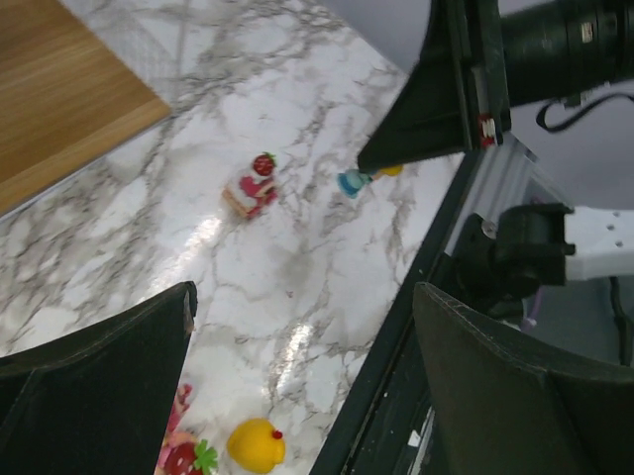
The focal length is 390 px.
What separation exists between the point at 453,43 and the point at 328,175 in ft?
0.876

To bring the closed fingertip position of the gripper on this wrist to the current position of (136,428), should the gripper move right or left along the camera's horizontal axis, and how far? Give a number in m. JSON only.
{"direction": "left", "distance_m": 0.042}

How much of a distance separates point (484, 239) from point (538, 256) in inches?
6.04

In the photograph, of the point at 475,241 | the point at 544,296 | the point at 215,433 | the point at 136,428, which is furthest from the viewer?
the point at 544,296

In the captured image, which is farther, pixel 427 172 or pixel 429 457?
pixel 427 172

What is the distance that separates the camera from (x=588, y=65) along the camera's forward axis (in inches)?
8.41

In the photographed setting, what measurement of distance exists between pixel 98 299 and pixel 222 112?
0.247 metres

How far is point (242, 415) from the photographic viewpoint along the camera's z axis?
352 millimetres

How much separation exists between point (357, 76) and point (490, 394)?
56.0 cm

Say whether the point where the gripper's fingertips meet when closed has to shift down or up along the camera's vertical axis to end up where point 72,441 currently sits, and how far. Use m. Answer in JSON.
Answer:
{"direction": "down", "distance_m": 0.021}

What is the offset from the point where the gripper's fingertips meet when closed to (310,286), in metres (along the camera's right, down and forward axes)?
(-0.004, 0.029, 0.274)

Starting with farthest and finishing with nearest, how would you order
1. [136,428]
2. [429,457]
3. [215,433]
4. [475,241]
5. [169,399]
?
[475,241] > [429,457] > [215,433] > [169,399] > [136,428]

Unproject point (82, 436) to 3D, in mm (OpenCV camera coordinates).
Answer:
(-49, 40, 80)

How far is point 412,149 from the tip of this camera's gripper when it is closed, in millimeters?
154

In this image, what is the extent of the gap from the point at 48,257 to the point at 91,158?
0.328 ft

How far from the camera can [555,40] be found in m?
0.214

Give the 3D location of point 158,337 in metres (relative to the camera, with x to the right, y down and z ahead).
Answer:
(-0.048, 0.029, 0.116)

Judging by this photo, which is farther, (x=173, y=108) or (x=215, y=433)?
(x=173, y=108)

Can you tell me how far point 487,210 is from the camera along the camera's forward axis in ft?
1.918

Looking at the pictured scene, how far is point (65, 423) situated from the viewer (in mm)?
74

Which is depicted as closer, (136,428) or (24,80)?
(136,428)

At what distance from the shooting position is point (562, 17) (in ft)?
0.697

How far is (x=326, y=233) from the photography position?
0.454 meters

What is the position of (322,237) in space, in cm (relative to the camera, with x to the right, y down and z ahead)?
(0.3, -0.6, 45.1)

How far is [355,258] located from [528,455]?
0.390m

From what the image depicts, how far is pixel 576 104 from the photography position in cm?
23.9

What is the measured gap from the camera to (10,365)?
72mm
